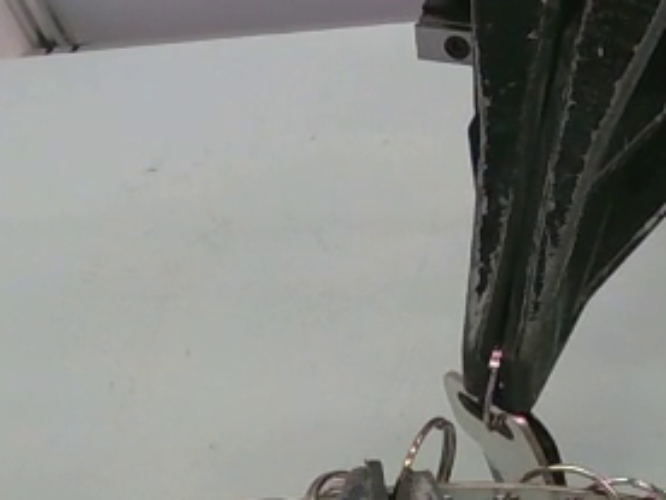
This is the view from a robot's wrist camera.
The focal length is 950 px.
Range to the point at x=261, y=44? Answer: 82.2 cm
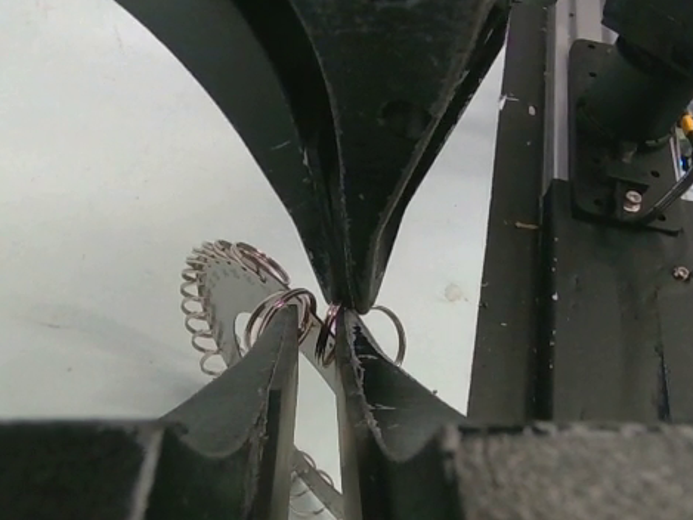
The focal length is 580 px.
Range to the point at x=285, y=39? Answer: 7.9 cm
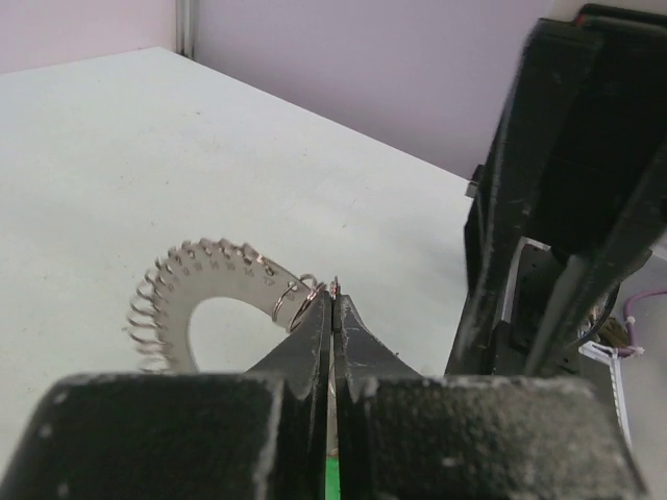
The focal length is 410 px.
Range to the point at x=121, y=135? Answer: 52.8 cm
